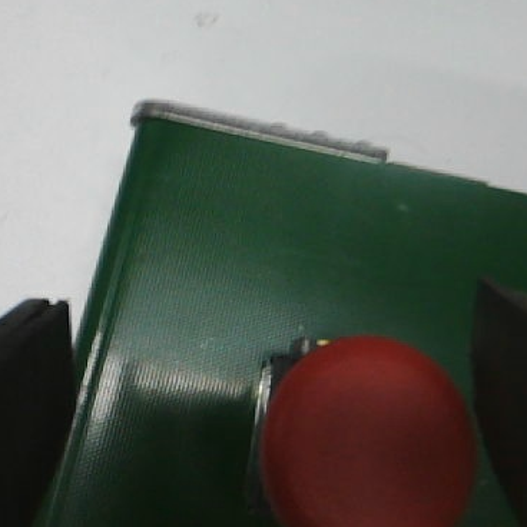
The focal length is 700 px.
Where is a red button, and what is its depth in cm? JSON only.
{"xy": [367, 440], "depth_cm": 12.0}
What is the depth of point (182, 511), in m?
0.182
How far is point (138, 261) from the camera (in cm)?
20.1
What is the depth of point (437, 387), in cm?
12.5
